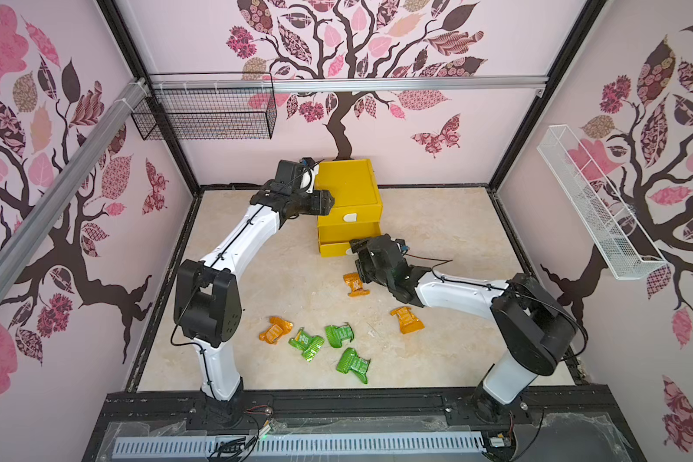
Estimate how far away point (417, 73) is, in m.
0.95
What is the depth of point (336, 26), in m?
0.85
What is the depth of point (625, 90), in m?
0.72
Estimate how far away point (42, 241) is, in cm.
57.7
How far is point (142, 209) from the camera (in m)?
0.95
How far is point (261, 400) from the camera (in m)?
0.76
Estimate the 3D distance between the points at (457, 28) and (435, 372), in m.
0.91
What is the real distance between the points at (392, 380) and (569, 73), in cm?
97.8
